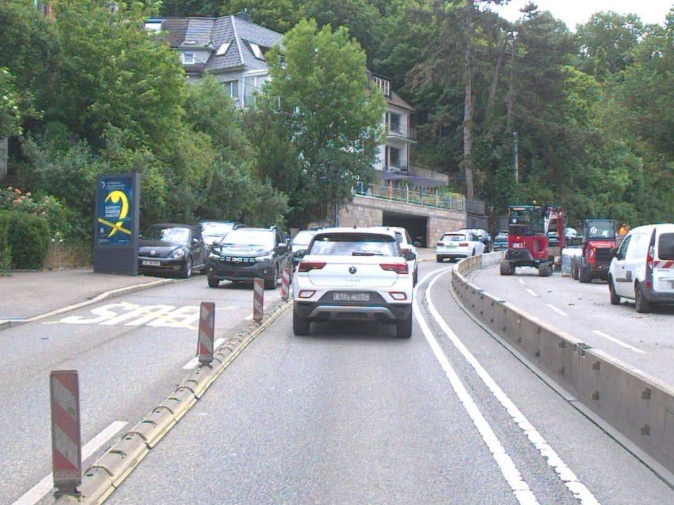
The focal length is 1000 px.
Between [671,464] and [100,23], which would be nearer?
[671,464]

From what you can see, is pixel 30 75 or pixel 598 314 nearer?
pixel 598 314

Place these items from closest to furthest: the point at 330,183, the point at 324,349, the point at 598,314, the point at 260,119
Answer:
the point at 324,349
the point at 598,314
the point at 330,183
the point at 260,119

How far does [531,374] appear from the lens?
1113 cm

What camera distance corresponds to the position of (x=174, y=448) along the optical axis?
7126 millimetres

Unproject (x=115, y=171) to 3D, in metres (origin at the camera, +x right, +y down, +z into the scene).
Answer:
(-6.67, -2.31, 30.25)

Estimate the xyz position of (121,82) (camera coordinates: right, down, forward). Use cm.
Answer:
(-684, -515, 3179)

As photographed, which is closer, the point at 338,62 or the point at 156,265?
the point at 156,265

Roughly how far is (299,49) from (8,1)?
97.2 ft

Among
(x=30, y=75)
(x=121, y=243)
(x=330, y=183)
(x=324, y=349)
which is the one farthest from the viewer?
(x=330, y=183)

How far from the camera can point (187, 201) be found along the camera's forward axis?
36450mm

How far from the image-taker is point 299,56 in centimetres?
5682

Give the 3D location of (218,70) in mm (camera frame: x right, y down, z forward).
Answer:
(-8797, -12884, 74377)

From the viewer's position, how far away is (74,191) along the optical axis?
29.3 metres

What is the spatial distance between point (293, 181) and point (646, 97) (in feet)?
68.7

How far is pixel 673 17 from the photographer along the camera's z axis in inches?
2191

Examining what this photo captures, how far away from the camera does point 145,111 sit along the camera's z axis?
32678 millimetres

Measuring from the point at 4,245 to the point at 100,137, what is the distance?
33.3ft

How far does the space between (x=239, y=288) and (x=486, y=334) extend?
11152 mm

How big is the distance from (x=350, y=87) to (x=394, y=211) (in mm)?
13782

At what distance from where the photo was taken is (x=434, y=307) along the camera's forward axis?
20893mm

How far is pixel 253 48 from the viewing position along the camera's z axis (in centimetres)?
7731

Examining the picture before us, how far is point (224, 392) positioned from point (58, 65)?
2381cm
